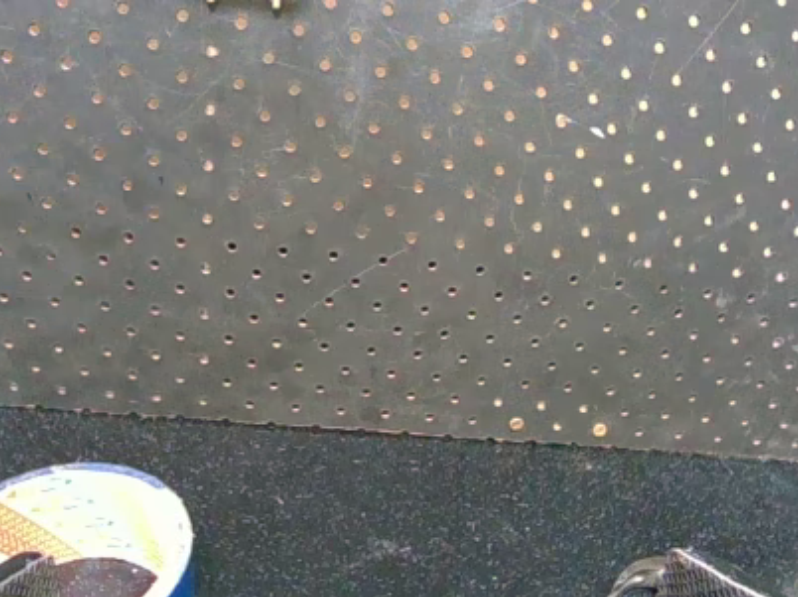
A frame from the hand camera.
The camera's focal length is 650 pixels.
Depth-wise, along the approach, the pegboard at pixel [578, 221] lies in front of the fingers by 24.4cm.
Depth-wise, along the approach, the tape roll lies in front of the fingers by 12.2cm.
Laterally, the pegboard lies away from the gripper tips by 10.2cm to the right.
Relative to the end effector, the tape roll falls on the left.
